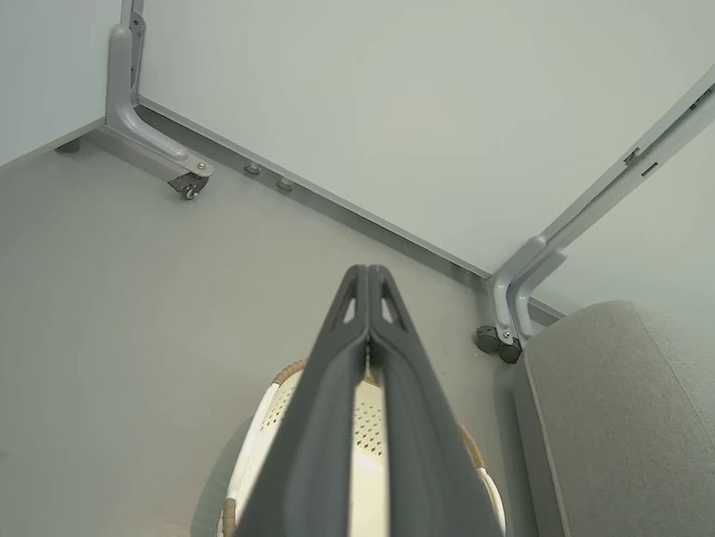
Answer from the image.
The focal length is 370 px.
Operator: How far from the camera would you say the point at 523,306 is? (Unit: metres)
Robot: Approximately 0.928 m
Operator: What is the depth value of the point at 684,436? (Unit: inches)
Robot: Approximately 17.4 in
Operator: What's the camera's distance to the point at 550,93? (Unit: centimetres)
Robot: Approximately 65.6 cm
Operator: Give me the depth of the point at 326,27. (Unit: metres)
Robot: Approximately 0.627 m
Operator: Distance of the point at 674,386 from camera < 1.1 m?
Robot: Yes
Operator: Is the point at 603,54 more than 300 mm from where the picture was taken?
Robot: Yes
